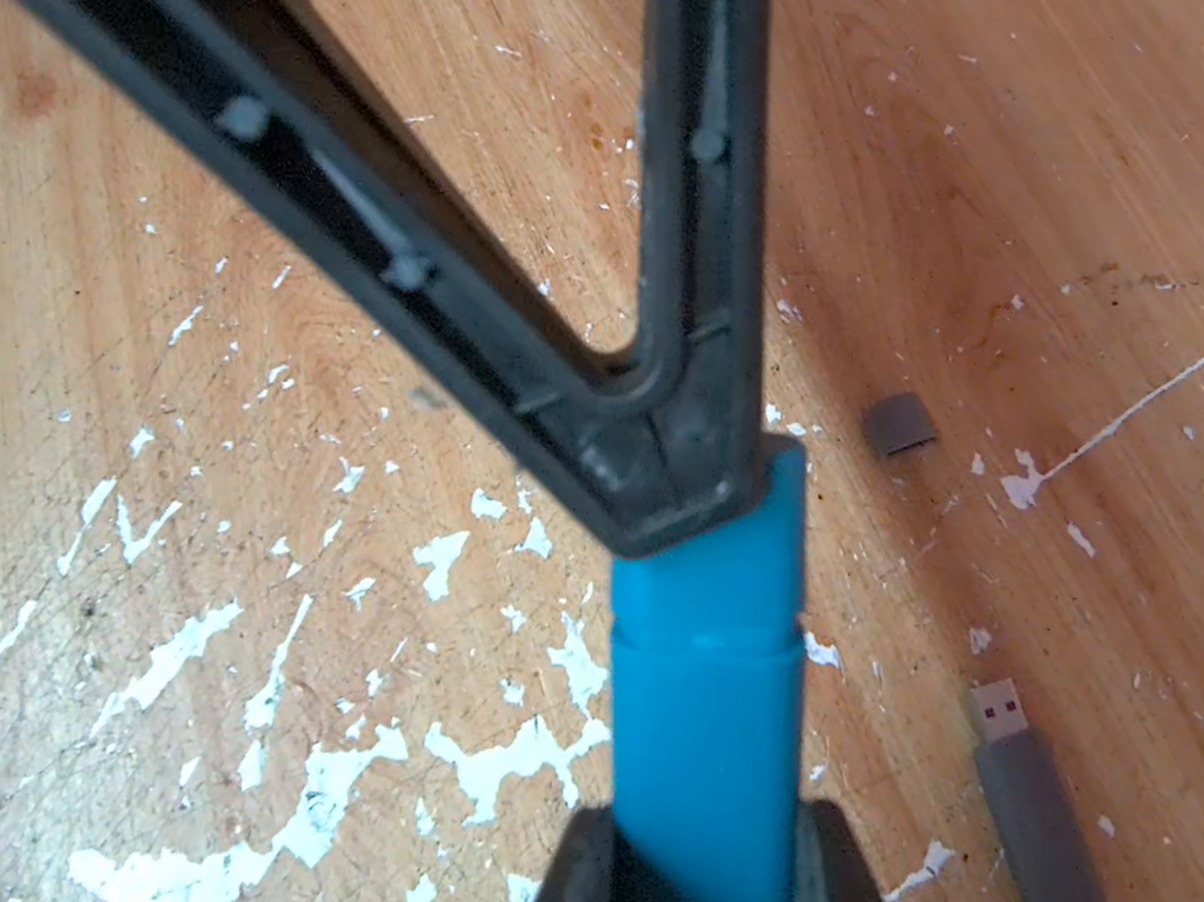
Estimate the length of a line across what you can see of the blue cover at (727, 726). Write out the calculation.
Real size ≈ 1.9 cm
Edges: (613, 725), (800, 727)
Apparent size = √((800 - 613)² + (727 - 725)²) = 187 px
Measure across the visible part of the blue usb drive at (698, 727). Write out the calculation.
Real size ≈ 1.9 cm
Edges: (613, 727), (801, 727)
Apparent size = 801 - 613 = 188 px
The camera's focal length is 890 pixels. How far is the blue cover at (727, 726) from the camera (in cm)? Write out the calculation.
Distance = focal length · real size / apparent size = 890 · 1.9 / 187 = 9.0 cm
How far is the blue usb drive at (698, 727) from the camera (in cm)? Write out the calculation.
Distance = focal length · real size / apparent size = 890 · 1.9 / 188 = 9.0 cm
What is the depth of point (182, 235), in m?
0.258
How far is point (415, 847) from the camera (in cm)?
20.5
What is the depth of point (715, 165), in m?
0.077
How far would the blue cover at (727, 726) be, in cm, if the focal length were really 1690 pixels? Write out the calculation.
Distance = focal length · real size / apparent size = 1690 · 1.9 / 187 = 17.2 cm
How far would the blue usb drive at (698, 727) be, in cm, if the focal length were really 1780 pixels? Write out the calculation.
Distance = focal length · real size / apparent size = 1780 · 1.9 / 188 = 18.0 cm
